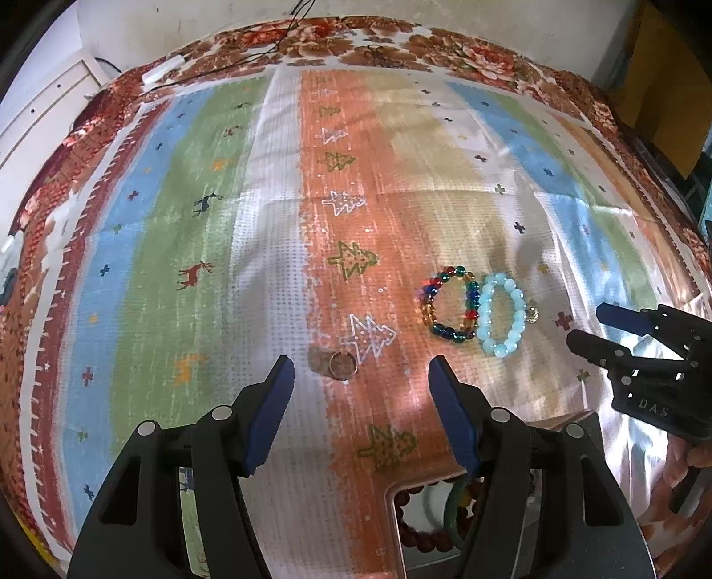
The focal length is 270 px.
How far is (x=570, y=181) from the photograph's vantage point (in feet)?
1.080

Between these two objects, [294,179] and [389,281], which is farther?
[294,179]

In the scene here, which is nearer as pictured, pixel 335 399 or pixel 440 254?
pixel 335 399

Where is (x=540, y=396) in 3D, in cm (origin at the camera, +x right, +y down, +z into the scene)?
(15.2, 8.6, 18.2)

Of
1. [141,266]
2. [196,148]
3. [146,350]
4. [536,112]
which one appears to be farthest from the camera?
[536,112]

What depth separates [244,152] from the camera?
286 mm

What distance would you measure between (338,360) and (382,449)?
70 millimetres

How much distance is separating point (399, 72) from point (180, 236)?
550 millimetres

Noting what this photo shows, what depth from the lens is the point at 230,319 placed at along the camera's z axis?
192 millimetres

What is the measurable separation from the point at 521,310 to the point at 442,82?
0.542 m

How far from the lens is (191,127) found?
0.314 meters

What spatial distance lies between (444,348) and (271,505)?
0.170 metres

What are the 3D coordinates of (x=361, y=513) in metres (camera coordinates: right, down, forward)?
(0.000, 0.145, 0.139)

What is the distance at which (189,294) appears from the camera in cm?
19.6

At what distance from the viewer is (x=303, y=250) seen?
0.226 meters

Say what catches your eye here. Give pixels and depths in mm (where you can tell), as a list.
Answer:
- ring (341, 364)
- striped cloth (222, 249): 218 mm
- cable (278, 46)
- green bangle (452, 511)
- dark red bead bracelet (411, 530)
- pale blue bead bracelet (501, 314)

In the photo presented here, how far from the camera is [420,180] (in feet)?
0.917

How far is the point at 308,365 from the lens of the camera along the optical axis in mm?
183
